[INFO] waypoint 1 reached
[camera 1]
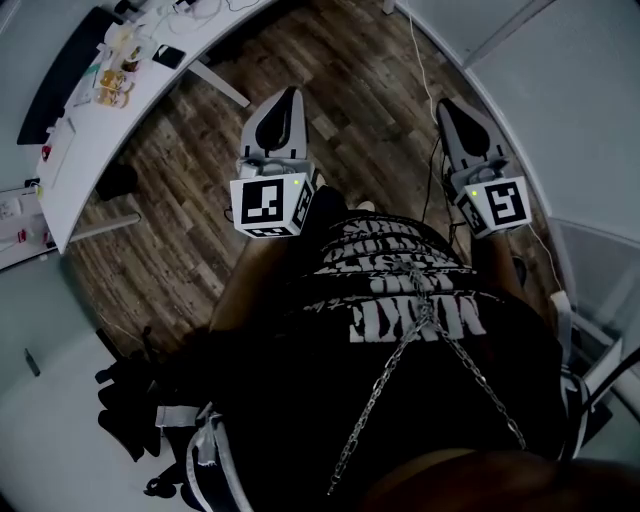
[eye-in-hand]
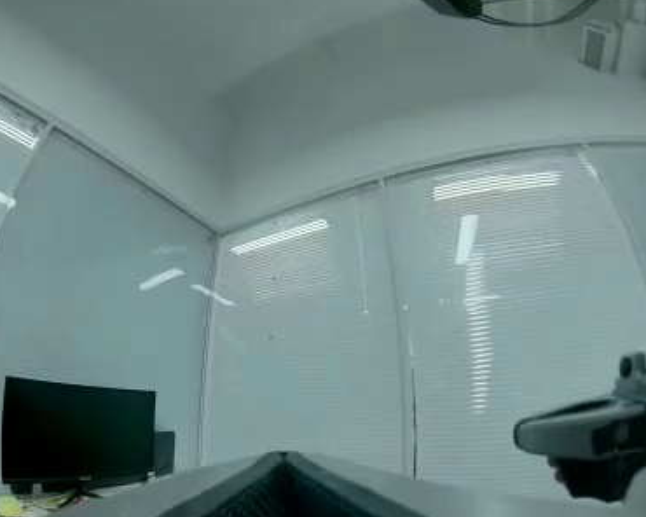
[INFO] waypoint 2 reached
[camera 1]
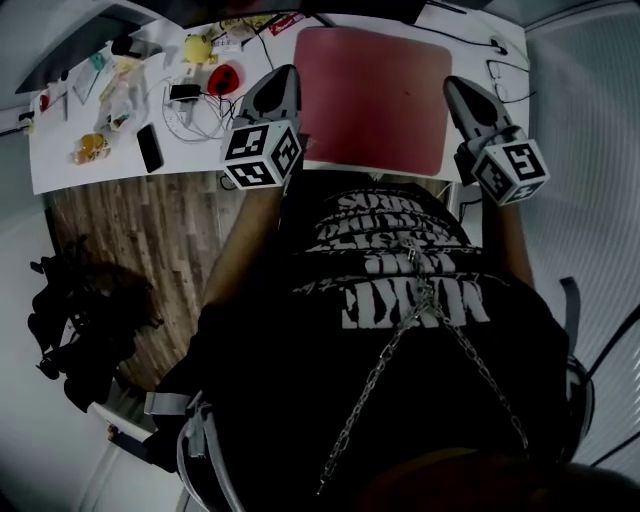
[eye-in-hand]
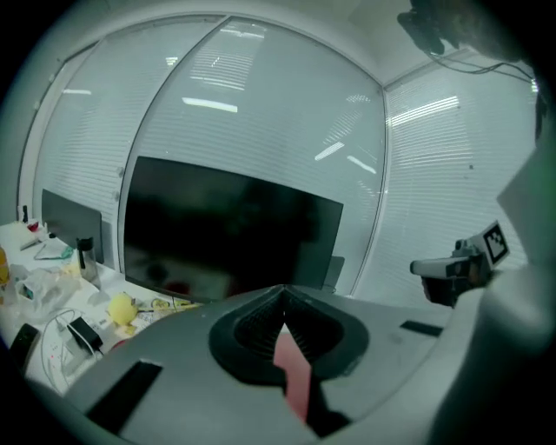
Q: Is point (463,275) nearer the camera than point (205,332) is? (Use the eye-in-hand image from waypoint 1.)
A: yes
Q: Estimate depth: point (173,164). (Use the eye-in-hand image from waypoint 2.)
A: Depth: 0.8 ft.
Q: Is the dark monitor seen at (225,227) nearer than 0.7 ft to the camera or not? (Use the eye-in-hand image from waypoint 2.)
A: no
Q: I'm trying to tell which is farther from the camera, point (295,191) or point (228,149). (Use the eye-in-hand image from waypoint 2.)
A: That's point (228,149).
